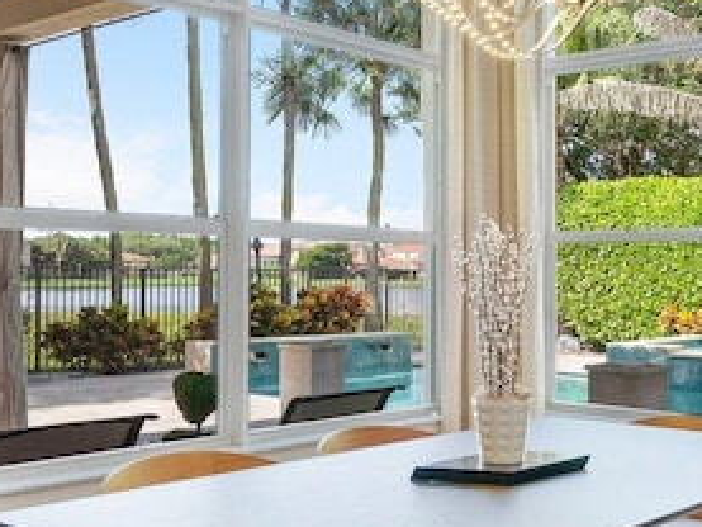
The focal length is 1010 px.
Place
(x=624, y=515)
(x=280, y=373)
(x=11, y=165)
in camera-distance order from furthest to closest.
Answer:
(x=280, y=373) → (x=11, y=165) → (x=624, y=515)

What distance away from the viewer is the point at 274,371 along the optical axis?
13.2ft

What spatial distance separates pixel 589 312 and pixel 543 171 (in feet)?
2.28

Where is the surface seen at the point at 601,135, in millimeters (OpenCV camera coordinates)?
(1126, -578, 4419)

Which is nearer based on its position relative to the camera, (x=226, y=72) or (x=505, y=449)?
(x=505, y=449)

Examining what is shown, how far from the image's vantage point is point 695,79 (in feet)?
13.4

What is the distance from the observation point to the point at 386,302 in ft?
14.5

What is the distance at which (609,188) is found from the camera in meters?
4.39

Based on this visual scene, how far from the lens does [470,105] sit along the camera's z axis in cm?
452

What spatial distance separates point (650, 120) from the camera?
4.25m

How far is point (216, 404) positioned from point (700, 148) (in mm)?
2213

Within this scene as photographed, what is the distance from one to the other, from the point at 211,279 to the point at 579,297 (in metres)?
1.67

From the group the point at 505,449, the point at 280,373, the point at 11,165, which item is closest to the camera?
the point at 505,449

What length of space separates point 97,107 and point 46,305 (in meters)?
0.68

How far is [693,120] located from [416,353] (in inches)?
62.8

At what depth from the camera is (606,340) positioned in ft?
14.4

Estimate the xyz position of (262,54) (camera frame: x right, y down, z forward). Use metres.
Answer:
(-0.33, -0.81, 4.01)

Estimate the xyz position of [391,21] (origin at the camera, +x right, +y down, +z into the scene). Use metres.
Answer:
(0.19, -1.06, 4.47)

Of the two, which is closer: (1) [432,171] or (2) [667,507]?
(2) [667,507]

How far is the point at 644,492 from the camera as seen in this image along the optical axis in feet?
6.83

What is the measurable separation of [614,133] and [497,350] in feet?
7.57

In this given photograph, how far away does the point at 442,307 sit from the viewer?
4.54 meters

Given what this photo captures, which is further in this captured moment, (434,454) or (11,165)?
(11,165)
